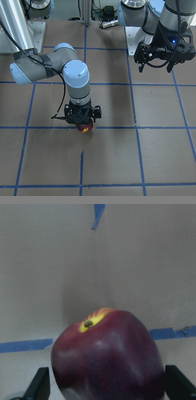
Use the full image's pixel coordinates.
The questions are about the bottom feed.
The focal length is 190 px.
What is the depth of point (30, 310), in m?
0.18
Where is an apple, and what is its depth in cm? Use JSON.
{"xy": [107, 355], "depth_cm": 12.3}
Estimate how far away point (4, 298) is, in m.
0.18
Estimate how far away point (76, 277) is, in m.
0.17
